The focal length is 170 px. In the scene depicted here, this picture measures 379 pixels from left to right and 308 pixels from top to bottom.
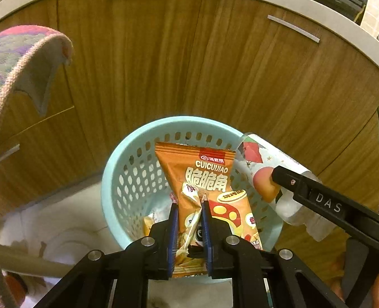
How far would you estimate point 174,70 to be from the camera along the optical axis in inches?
21.41

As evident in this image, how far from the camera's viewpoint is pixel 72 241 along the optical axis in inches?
20.55

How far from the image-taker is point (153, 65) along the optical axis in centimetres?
48.4

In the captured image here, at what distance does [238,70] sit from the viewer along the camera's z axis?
465 millimetres

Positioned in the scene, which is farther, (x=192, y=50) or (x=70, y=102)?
(x=192, y=50)

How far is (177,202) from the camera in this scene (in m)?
0.115

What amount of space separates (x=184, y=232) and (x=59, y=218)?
77.2 cm

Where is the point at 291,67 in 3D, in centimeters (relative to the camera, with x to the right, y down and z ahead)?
(24.1, -20.8, 32.2)

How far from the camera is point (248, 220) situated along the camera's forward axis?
12.4 cm

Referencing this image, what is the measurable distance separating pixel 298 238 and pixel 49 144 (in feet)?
2.928

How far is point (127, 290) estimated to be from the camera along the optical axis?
0.144 feet

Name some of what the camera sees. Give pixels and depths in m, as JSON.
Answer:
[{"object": "orange snack packet", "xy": [205, 181], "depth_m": 0.133}]

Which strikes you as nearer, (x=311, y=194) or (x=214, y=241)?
(x=214, y=241)

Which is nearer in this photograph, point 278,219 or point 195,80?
point 278,219

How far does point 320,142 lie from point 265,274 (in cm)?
39.3

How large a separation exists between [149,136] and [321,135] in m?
0.378

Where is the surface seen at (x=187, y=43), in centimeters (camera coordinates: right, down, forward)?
(-0.6, -36.0, 48.1)

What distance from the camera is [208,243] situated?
0.250 feet
